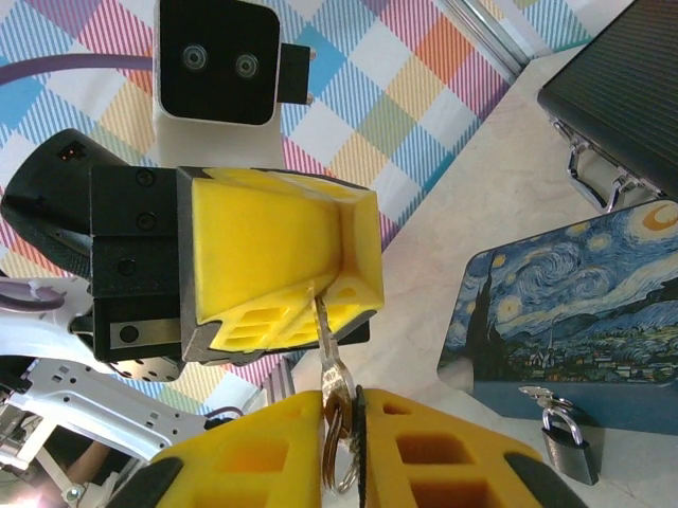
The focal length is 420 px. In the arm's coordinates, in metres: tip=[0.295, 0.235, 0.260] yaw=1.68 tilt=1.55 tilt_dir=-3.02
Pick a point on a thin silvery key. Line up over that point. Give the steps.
Thin silvery key: at (326, 343)
Where the gripper would land: below the image
Offset right in the image ≈ 0.009 m
Offset up in the image ≈ 0.006 m
Image right, in the arm's axes = (cos(yaw), sin(yaw)) = (cos(1.68), sin(1.68)) = (-0.109, 0.994)
Image up, in the arm's axes = (-sin(yaw), cos(yaw)) = (-0.994, -0.109)
Move = offset right × image right + offset up × image up = 0.009 × (-0.109, 0.994) + 0.006 × (-0.994, -0.109) = (-0.007, 0.008) m
Target = tip + move = (0.295, 0.235) + (-0.007, 0.008) = (0.288, 0.243) m
Length of the move = √((-0.007)² + 0.008²) = 0.011 m
Already lined up (within 0.02 m)? 0.011 < 0.02, so yes
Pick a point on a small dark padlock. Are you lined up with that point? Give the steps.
Small dark padlock: at (567, 446)
Where the gripper would land: below the image
Offset right in the image ≈ -0.022 m
Offset up in the image ≈ 0.115 m
Image right, in the arm's axes = (cos(yaw), sin(yaw)) = (cos(1.68), sin(1.68)) = (-0.109, 0.994)
Image up, in the arm's axes = (-sin(yaw), cos(yaw)) = (-0.994, -0.109)
Move = offset right × image right + offset up × image up = -0.022 × (-0.109, 0.994) + 0.115 × (-0.994, -0.109) = (-0.112, -0.034) m
Target = tip + move = (0.295, 0.235) + (-0.112, -0.034) = (0.183, 0.201) m
Length of the move = √((-0.112)² + (-0.034)²) = 0.117 m
Lined up (within 0.02 m)? 0.117 ≥ 0.02, so no
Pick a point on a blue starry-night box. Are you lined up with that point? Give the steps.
Blue starry-night box: at (572, 307)
Where the gripper would land: below the image
Offset right in the image ≈ 0.041 m
Offset up in the image ≈ 0.159 m
Image right, in the arm's axes = (cos(yaw), sin(yaw)) = (cos(1.68), sin(1.68)) = (-0.109, 0.994)
Image up, in the arm's axes = (-sin(yaw), cos(yaw)) = (-0.994, -0.109)
Move = offset right × image right + offset up × image up = 0.041 × (-0.109, 0.994) + 0.159 × (-0.994, -0.109) = (-0.163, 0.023) m
Target = tip + move = (0.295, 0.235) + (-0.163, 0.023) = (0.132, 0.258) m
Length of the move = √((-0.163)² + 0.023²) = 0.165 m
Lined up (within 0.02 m)? 0.165 ≥ 0.02, so no
